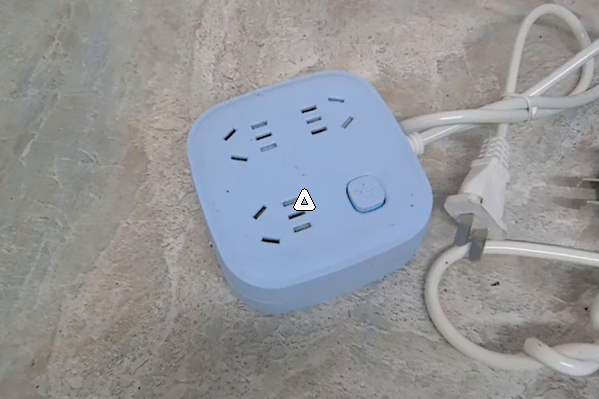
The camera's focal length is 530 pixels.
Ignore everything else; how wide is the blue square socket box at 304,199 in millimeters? roughly 97 mm
